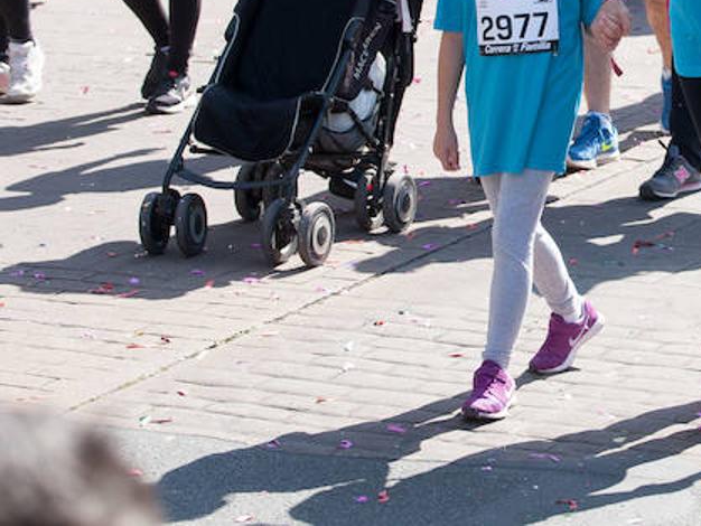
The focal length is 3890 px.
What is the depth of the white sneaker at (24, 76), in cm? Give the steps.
Edge pixels: (22, 43), (22, 103)
Physical size parallel to the image plane ≈ 23.4 cm
Size in pixels = 103 − 43 = 60 px
Distance from the camera = focal length × physical size ÷ size in pixels = 3890 × 23.4 ÷ 60 = 1517.1 cm
